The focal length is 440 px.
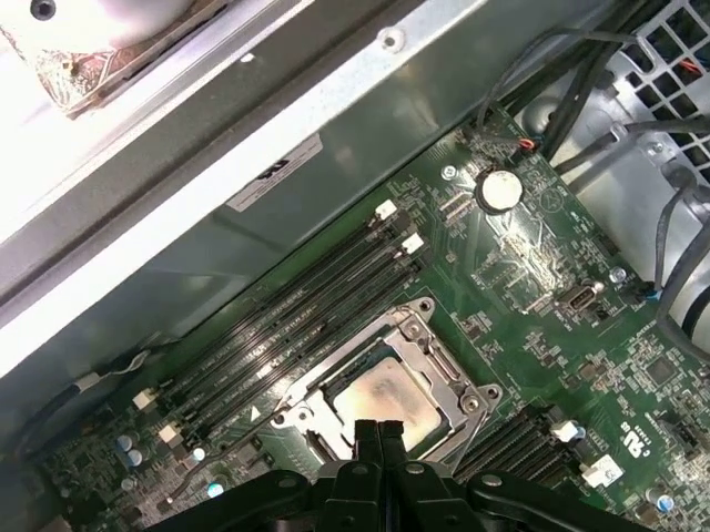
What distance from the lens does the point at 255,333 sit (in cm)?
22.4

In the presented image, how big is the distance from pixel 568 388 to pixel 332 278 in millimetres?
132

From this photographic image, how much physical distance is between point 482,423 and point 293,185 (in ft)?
0.513

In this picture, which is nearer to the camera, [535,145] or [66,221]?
[66,221]

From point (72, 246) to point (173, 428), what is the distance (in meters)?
0.156

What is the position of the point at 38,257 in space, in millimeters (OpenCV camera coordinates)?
(-55, -2, 76)

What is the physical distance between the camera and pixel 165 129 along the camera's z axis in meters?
0.076

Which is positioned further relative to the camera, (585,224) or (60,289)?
(585,224)

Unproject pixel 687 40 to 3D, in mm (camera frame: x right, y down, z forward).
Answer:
(147, -101, 191)

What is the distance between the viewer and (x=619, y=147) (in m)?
0.240

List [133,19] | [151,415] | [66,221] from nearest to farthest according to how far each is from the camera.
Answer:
[66,221]
[151,415]
[133,19]

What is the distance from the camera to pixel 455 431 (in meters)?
0.217

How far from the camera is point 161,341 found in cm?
21.1

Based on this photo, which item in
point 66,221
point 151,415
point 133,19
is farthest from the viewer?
point 133,19

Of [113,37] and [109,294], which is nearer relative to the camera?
[109,294]

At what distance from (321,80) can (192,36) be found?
224 mm

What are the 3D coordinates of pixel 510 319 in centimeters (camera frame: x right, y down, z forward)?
(8.1, 2.5, 22.4)

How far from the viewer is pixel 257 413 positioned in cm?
22.4

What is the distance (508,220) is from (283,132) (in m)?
0.174

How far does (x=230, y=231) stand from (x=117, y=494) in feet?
0.580

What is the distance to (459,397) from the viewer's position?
0.217m

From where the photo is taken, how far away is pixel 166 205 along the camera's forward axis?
77 millimetres

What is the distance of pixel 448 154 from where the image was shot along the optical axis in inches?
8.93
